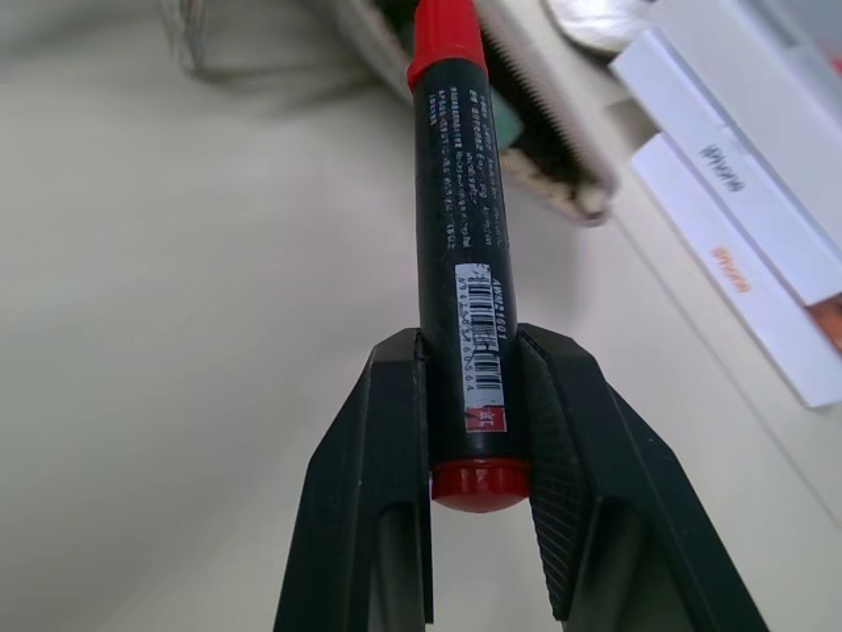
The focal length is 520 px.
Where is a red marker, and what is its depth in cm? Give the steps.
Position in the image: (461, 249)
Edge pixels: (417, 258), (507, 252)
Apparent size = sqrt((507 - 417)^2 + (258 - 252)^2) = 90 px
Real size: about 1.7 cm
Depth = focal length * real size / apparent size = 520 * 1.7 / 90 = 9.8 cm
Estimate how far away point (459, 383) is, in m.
0.08
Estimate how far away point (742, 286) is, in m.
0.30
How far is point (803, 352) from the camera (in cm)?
28.9
